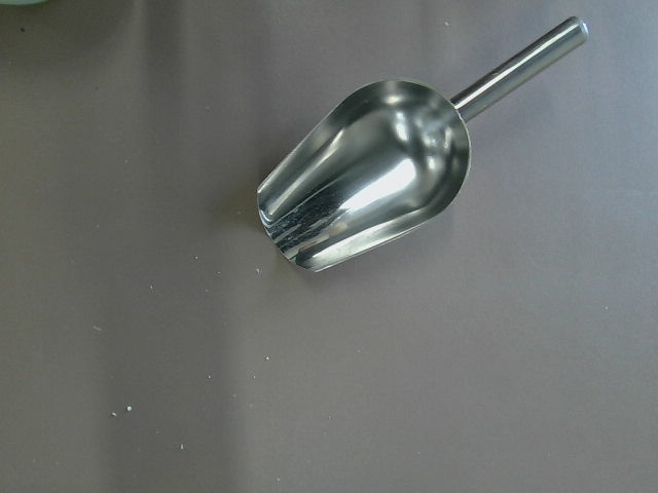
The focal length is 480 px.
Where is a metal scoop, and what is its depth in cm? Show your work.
Pixel: (380, 166)
Opposite edges: (382, 81), (466, 175)
Size in pixels = √((466 - 382)² + (175 - 81)²) = 126 px
Real size ≈ 8.1 cm
Depth = focal length × real size / size in pixels = 480 × 8.1 / 126 = 30.9 cm
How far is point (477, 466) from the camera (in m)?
0.343
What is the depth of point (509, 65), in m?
0.298
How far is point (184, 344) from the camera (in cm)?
33.3
